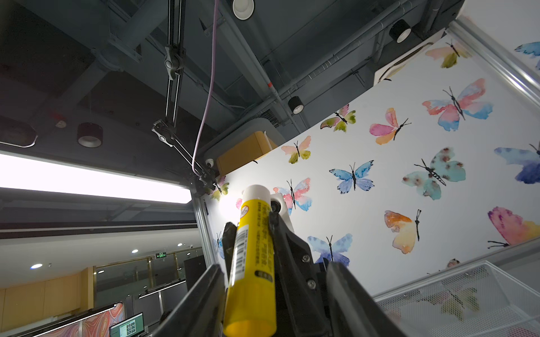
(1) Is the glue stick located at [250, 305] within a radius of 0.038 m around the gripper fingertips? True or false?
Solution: True
